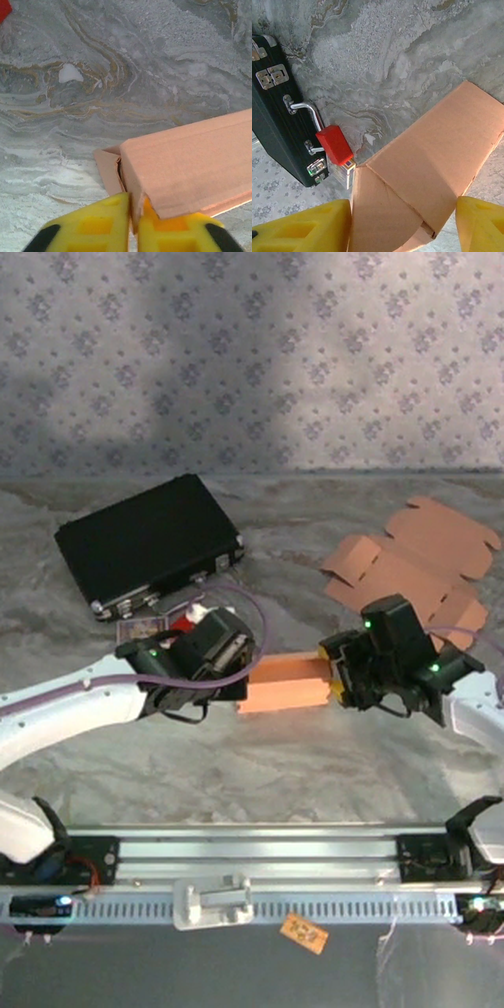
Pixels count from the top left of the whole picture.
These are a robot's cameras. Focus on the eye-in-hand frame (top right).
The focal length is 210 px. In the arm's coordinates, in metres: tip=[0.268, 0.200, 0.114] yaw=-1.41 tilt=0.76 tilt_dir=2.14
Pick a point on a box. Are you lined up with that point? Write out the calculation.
Box: at (433, 155)
Spot straight below the gripper: (404, 208)
Error right in the image ~ -0.003 m
Error up in the image ~ 0.010 m
Image right, in the arm's axes = (cos(yaw), sin(yaw)) = (cos(-1.41), sin(-1.41)) = (0.160, -0.987)
Image up, in the arm's axes = (-sin(yaw), cos(yaw)) = (0.987, 0.160)
Move = error right * image right + error up * image up = -0.003 * (0.160, -0.987) + 0.010 * (0.987, 0.160) = (0.009, 0.005) m
Target = tip + move = (0.268, 0.200) + (0.009, 0.005) = (0.277, 0.205) m
Distance to move = sqrt(0.009**2 + 0.005**2) = 0.010 m
Lined up (within 0.02 m)? 0.010 < 0.02, so yes
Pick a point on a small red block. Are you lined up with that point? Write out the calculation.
Small red block: at (334, 144)
Spot straight below the gripper: (404, 208)
Error right in the image ~ -0.203 m
Error up in the image ~ -0.145 m (measured parallel to the ground, though from here the point appears above the landing spot)
Image right, in the arm's axes = (cos(yaw), sin(yaw)) = (cos(-1.41), sin(-1.41)) = (0.160, -0.987)
Image up, in the arm's axes = (-sin(yaw), cos(yaw)) = (0.987, 0.160)
Move = error right * image right + error up * image up = -0.203 * (0.160, -0.987) + (-0.145) * (0.987, 0.160) = (-0.176, 0.177) m
Target = tip + move = (0.268, 0.200) + (-0.176, 0.177) = (0.092, 0.377) m
Distance to move = sqrt((-0.176)**2 + 0.177**2) = 0.250 m
Lined up (within 0.02 m)? 0.250 >= 0.02, so no
